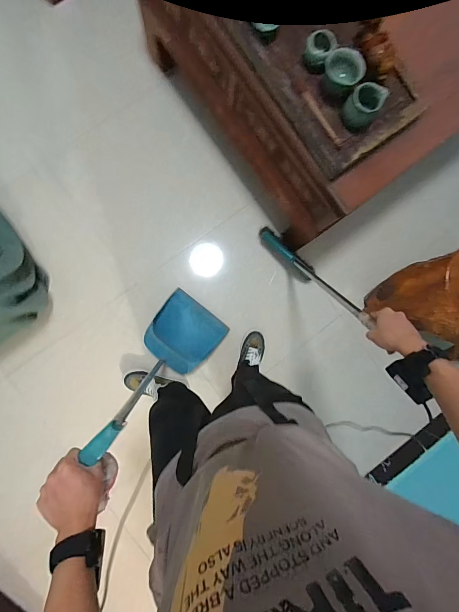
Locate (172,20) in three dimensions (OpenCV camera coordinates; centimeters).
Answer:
(-17.4, -88.2, 93.2)

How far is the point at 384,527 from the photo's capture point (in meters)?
0.229

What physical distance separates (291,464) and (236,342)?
0.905 metres

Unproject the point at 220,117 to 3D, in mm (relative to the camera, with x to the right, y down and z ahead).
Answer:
(-30, -635, 1016)

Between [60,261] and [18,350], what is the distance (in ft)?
1.216

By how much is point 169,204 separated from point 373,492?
1.141 metres

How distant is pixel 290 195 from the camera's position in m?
0.970

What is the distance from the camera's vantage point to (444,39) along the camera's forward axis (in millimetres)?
906

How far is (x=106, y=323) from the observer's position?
46.27 inches

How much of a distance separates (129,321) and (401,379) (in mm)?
984

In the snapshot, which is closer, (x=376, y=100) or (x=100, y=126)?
(x=376, y=100)

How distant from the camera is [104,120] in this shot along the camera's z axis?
3.743 feet

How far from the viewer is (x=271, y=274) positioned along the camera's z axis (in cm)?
124.0

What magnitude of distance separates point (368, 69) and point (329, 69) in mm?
88

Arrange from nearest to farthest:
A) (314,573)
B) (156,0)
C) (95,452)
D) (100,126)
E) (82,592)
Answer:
(314,573), (82,592), (95,452), (156,0), (100,126)

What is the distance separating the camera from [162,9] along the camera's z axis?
93.5 centimetres

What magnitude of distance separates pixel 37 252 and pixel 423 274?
1.407m

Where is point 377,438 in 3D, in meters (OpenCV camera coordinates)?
(0.629, 0.563, 1.287)

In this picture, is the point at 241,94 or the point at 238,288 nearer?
the point at 241,94

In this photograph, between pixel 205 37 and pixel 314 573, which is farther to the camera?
pixel 205 37

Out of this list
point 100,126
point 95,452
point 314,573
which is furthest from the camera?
point 100,126

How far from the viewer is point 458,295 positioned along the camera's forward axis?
38.15 inches

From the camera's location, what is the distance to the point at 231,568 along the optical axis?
0.215m
